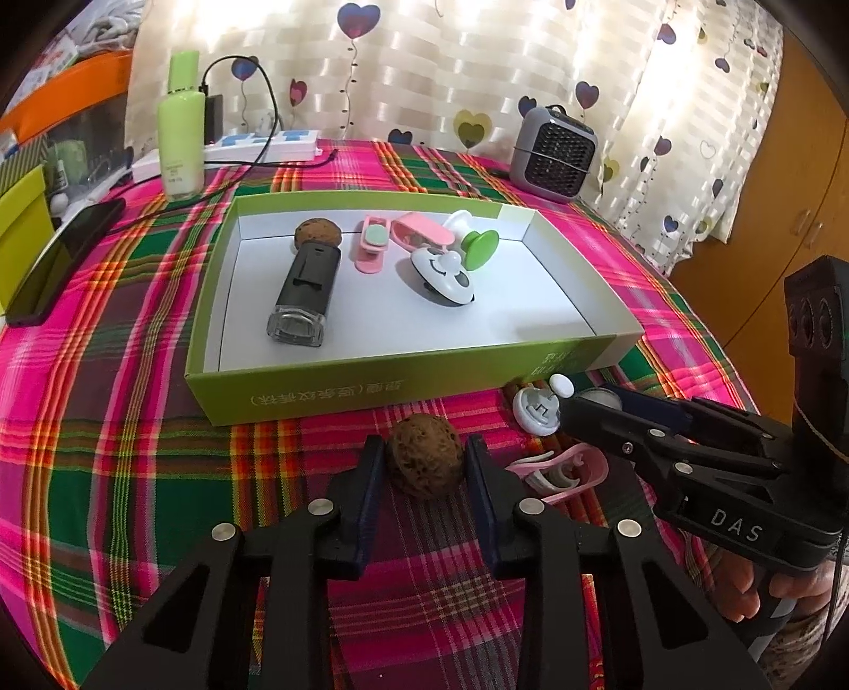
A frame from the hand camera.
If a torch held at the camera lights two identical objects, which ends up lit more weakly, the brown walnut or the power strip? the power strip
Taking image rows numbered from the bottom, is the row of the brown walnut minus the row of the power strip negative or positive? negative
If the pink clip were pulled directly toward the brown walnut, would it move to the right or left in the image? left
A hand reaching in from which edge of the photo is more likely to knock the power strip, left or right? left
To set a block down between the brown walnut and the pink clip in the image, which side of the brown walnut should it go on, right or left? right
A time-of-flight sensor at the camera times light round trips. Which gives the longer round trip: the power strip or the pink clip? the power strip
